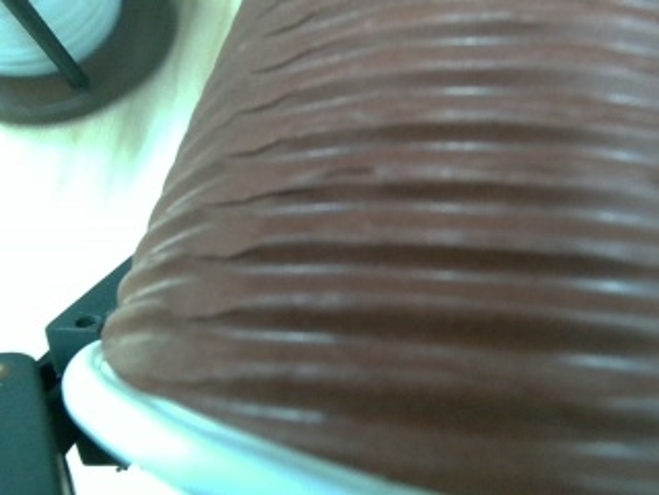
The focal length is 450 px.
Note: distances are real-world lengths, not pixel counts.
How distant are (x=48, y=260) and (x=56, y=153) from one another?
46mm

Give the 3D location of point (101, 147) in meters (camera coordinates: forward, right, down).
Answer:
(0.194, -0.096, -0.042)

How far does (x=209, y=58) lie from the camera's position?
20.6cm

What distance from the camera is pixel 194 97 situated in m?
0.201

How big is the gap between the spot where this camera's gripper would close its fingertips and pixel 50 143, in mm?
163

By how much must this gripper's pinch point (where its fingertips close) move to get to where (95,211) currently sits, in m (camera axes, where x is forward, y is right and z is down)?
(0.077, -0.111, -0.017)

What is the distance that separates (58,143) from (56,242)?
4.3 centimetres

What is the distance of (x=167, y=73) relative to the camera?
0.667ft

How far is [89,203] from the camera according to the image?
0.618ft

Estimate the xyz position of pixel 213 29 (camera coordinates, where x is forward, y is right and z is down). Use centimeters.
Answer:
(20.9, -5.3, -10.1)

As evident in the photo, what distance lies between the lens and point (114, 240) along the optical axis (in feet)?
0.608

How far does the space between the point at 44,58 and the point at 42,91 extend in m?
0.014

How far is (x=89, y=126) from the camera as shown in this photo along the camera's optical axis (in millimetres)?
195

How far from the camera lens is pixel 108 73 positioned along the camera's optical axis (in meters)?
0.190

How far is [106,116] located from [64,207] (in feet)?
0.140

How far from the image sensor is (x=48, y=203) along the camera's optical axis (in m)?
0.187

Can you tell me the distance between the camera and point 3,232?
184 mm

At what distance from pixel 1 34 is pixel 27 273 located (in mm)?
87

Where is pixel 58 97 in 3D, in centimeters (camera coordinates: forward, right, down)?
(18.6, -10.9, -6.1)

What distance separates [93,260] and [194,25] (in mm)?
115
